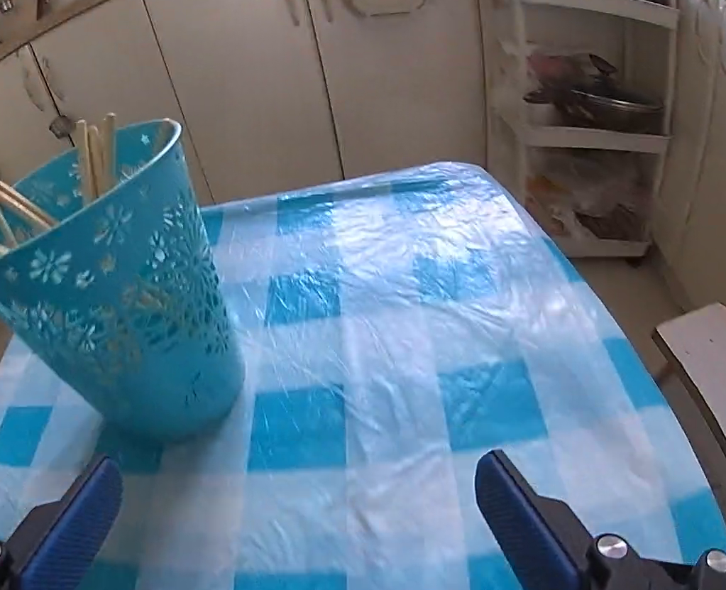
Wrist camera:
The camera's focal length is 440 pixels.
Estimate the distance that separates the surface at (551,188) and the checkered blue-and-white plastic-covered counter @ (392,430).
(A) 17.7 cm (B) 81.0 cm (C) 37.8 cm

(B) 81.0 cm

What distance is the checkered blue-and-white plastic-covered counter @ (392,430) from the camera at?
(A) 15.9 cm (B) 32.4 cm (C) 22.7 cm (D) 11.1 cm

(C) 22.7 cm

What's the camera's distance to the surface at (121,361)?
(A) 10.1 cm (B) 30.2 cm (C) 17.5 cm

(C) 17.5 cm

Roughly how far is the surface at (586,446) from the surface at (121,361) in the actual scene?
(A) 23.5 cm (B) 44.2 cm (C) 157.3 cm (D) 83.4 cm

(A) 23.5 cm

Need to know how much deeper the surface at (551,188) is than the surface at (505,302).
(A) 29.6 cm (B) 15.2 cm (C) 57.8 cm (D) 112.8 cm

(C) 57.8 cm

